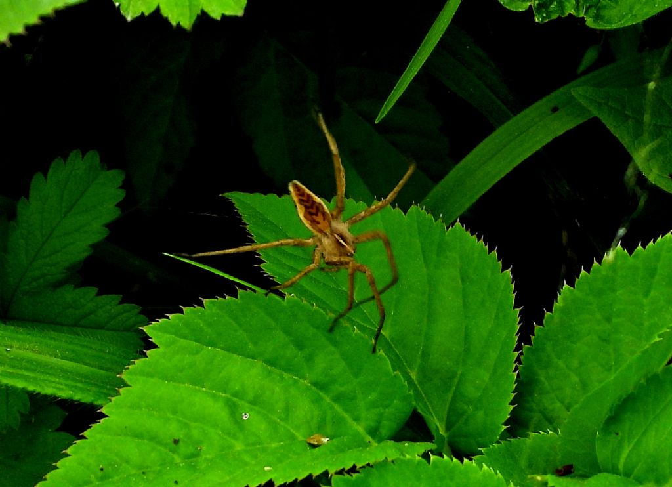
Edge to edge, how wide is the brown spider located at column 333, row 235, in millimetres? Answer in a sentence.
The breadth of the brown spider located at column 333, row 235 is about 33 millimetres.

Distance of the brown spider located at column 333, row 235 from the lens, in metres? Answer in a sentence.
The depth of the brown spider located at column 333, row 235 is 0.144 metres.

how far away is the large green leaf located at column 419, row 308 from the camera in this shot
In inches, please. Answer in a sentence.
Seen from the camera, the large green leaf located at column 419, row 308 lies at a depth of 5.2 inches.

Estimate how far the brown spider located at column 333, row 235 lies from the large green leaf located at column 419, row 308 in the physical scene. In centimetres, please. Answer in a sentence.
The real-world distance between the large green leaf located at column 419, row 308 and the brown spider located at column 333, row 235 is approximately 1.9 centimetres.

